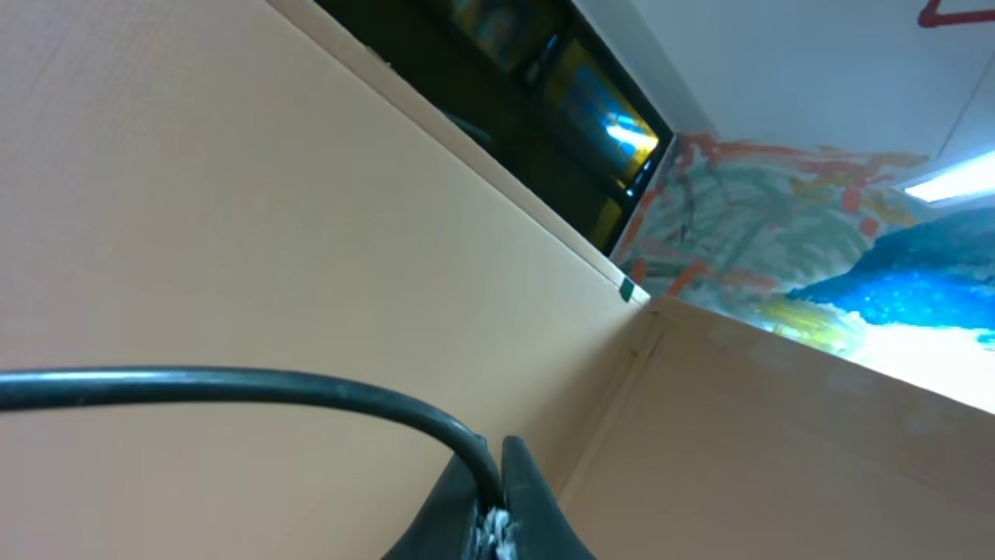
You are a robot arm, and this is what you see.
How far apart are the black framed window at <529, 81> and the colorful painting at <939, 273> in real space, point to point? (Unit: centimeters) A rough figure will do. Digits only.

188

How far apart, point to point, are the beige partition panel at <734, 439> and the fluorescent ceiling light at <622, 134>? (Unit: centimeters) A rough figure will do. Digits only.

230

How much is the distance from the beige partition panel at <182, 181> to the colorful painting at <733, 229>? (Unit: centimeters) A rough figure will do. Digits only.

255

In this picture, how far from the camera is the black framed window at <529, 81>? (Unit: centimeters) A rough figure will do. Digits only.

245

